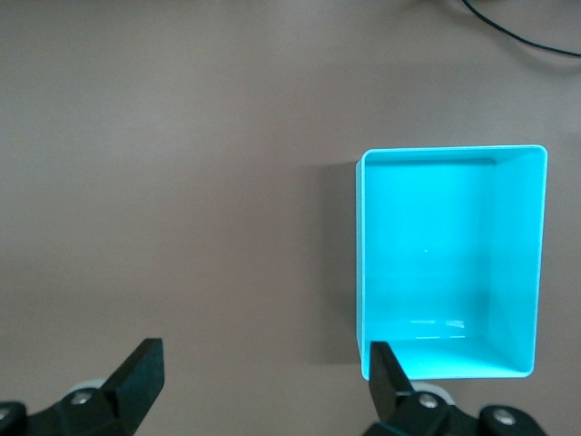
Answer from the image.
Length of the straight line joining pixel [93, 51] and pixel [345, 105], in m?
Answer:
0.399 m
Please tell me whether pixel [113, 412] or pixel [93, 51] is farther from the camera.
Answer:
Pixel [93, 51]
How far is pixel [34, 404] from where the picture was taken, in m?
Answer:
0.610 m
